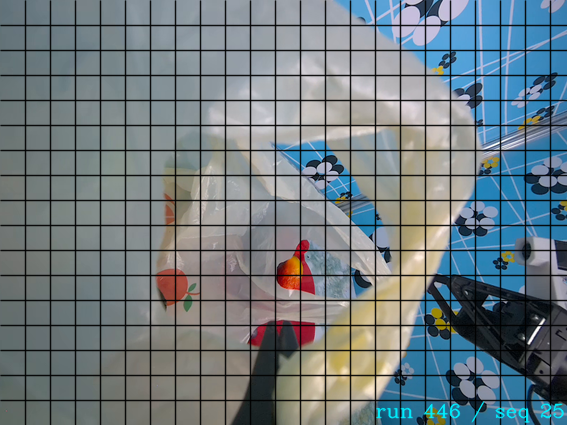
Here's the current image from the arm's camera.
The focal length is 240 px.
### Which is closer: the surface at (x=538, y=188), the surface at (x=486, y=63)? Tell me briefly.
Pretty sure it's the surface at (x=486, y=63).

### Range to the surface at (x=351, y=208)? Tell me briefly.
Depth: 39.8 inches.

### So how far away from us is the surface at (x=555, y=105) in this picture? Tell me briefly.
That's 26.9 inches.

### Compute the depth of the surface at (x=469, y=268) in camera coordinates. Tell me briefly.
Depth: 29.1 inches.

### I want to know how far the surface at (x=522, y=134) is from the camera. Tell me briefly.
Its depth is about 29.4 inches.

